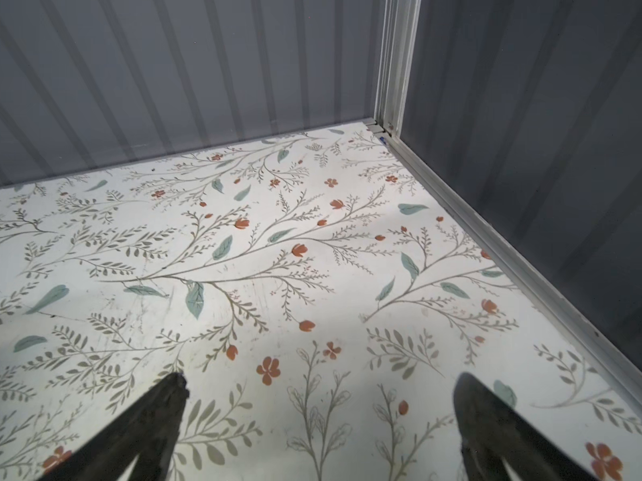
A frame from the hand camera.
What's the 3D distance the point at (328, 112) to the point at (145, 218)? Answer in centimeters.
32.2
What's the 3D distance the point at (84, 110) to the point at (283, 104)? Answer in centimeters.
27.2
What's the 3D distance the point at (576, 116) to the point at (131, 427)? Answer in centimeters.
32.9
